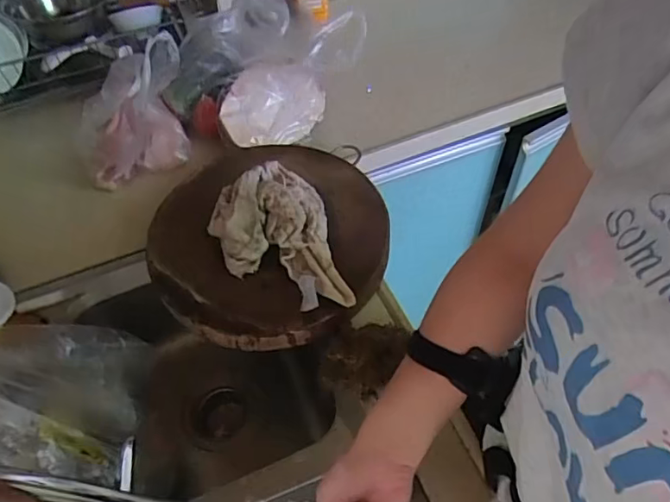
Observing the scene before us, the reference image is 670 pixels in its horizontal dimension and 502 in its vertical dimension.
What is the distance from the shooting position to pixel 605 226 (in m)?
0.240

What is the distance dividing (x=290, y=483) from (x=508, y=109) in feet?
2.162

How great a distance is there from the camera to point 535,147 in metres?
0.908

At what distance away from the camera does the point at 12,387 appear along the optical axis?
47.0 centimetres

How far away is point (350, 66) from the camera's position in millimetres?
832

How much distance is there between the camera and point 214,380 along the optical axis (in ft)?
2.699

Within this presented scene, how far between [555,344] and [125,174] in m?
0.693

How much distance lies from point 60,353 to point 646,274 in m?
0.498

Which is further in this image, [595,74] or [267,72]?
[267,72]

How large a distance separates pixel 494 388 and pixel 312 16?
0.784 meters

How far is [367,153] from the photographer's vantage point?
0.818 meters

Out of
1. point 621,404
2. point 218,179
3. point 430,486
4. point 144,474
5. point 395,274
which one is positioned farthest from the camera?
point 395,274

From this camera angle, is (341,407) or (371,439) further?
(341,407)

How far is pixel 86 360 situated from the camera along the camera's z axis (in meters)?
0.547

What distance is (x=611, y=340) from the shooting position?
23.0 centimetres

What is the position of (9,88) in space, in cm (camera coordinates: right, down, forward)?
(-51.7, -25.9, 86.1)

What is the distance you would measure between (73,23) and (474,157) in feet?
2.285

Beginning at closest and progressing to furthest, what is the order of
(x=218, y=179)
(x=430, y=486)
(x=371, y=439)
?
(x=371, y=439), (x=430, y=486), (x=218, y=179)

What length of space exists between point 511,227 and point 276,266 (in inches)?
12.88

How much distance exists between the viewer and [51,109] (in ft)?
2.981

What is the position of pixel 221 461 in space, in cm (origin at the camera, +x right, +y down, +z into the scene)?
(-15.3, 28.5, 73.7)

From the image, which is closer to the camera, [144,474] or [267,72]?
[144,474]

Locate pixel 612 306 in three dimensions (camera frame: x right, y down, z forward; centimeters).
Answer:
(11.8, 2.4, 23.0)
